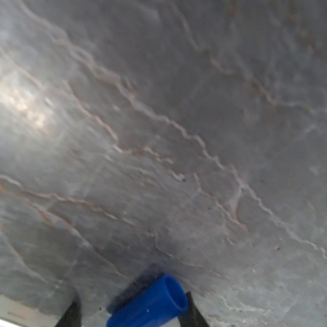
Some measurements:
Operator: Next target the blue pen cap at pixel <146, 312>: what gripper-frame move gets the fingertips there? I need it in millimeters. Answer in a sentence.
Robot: Getting the fingertips onto the blue pen cap at pixel <146, 312> requires moving 6 mm right, 9 mm up and 5 mm back.
